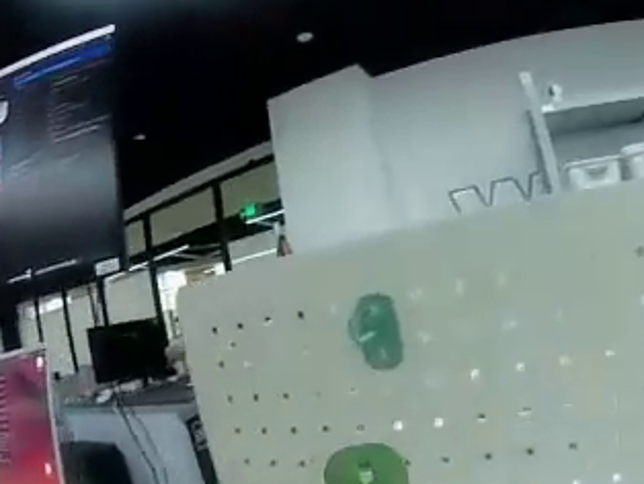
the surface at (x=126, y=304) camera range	4709 mm
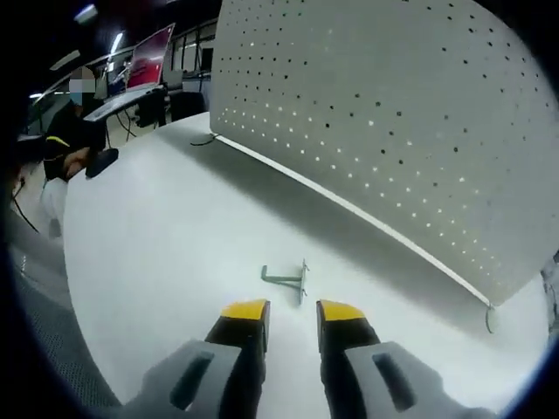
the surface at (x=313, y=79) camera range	186 mm
